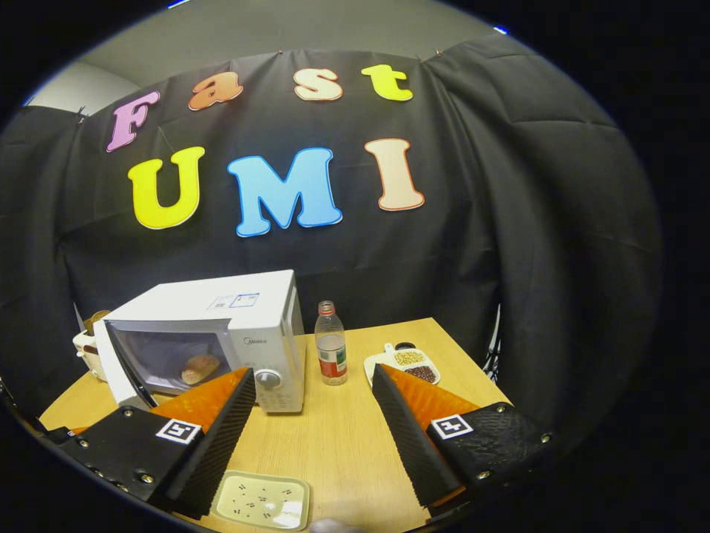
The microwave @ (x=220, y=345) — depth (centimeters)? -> Around 31.8 centimeters.
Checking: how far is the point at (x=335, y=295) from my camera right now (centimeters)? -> 76.6 centimeters.
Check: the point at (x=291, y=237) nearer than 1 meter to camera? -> yes
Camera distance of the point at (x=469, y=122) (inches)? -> 25.5 inches, roughly.
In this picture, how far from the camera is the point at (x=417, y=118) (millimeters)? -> Estimated at 705 millimeters.
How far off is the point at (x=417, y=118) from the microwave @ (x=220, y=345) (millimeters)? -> 983 millimeters
